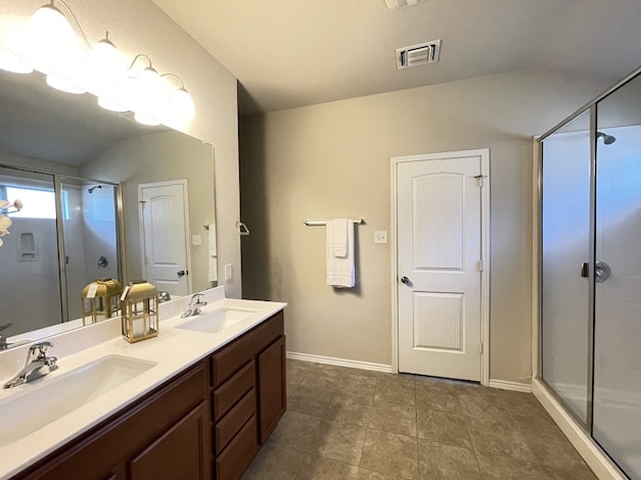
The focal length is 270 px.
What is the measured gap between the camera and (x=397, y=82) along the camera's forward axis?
2245mm

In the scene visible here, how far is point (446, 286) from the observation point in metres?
2.31

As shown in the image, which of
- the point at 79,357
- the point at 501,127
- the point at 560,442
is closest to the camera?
the point at 79,357

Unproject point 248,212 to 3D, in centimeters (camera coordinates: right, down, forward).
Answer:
(-77, -29, 290)

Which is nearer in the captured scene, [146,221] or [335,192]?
[146,221]

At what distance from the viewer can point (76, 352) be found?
109cm

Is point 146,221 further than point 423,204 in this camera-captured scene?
No

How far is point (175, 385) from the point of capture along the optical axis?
959 mm

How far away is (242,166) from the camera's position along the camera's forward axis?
9.50ft

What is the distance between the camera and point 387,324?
248cm

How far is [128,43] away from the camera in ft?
4.42

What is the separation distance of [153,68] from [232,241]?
116 cm

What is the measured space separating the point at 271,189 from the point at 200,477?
2.27 metres

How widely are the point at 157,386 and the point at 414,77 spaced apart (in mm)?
2569

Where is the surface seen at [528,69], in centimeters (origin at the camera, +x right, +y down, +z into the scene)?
(160, -131, 208)

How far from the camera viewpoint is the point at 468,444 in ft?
5.36

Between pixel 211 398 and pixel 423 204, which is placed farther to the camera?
pixel 423 204

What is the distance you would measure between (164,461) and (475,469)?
157 cm

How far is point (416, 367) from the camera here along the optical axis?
2.41 m

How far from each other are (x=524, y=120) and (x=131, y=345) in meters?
2.96

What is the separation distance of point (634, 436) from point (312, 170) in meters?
2.73

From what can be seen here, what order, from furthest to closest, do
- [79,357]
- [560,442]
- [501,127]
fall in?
[501,127] → [560,442] → [79,357]

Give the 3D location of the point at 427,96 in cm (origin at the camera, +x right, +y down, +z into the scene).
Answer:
(92, -123, 232)
